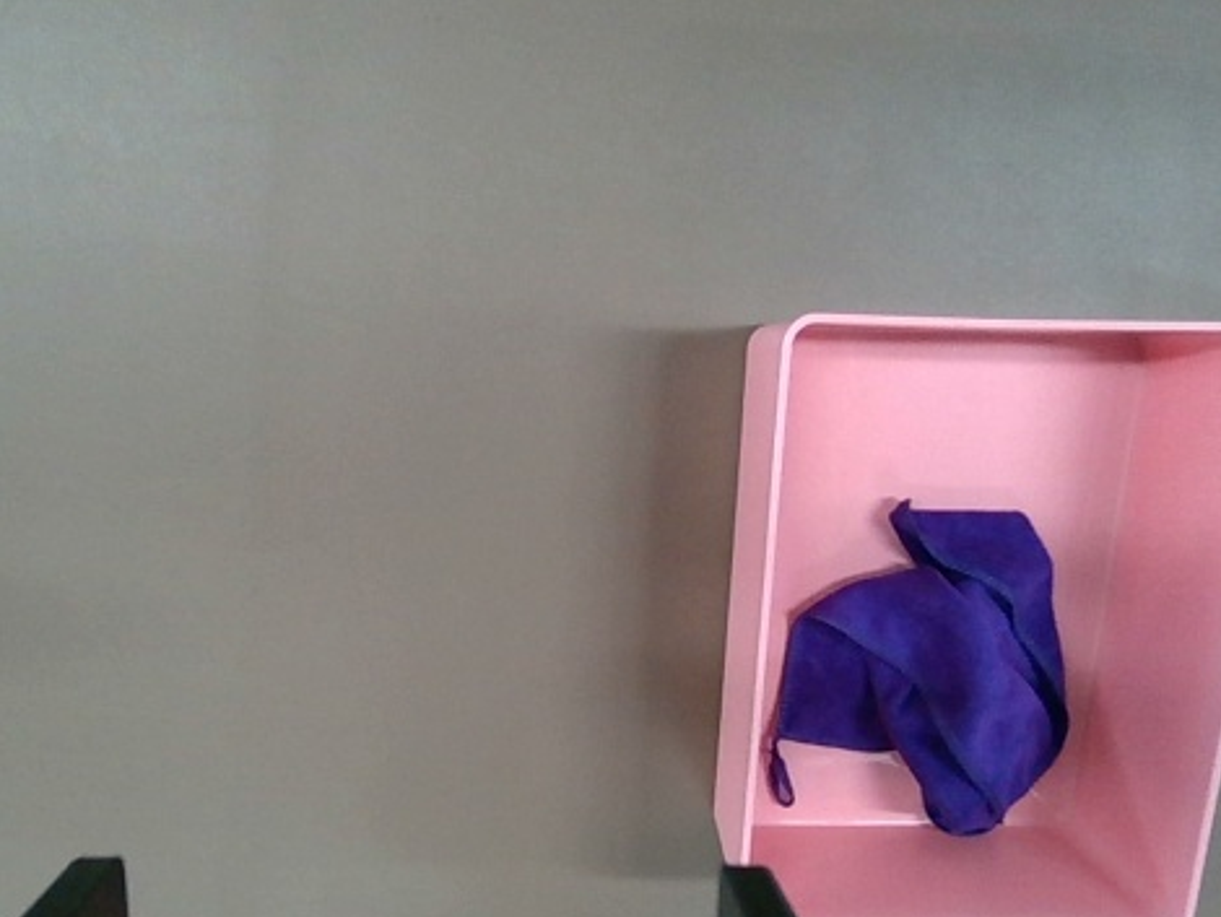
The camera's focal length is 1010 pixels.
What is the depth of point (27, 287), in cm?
54.3
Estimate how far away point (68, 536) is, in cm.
57.6
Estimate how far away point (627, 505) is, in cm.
57.7
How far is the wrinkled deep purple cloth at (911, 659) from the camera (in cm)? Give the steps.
Real size ≈ 16.2 cm
Opposite edges: (791, 639), (1065, 686)
Apparent size = √((1065 - 791)² + (686 - 639)²) = 278 px
Depth = focal length · real size / apparent size = 1010 · 16.2 / 278 = 58.9 cm
